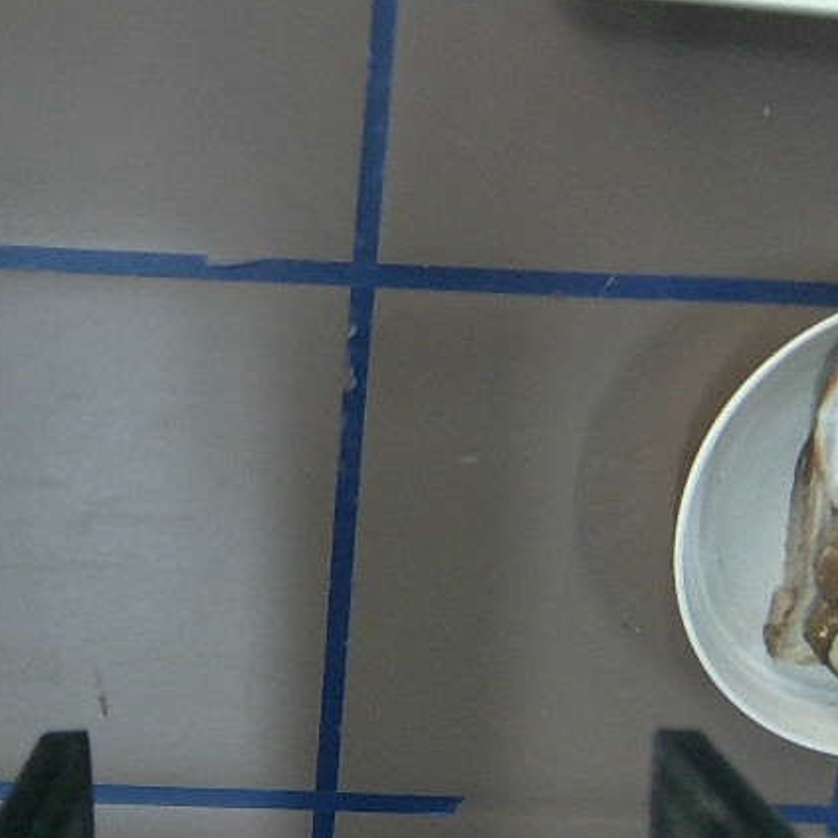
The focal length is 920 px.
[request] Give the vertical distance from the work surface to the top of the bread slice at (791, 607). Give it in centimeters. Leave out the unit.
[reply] 2.3
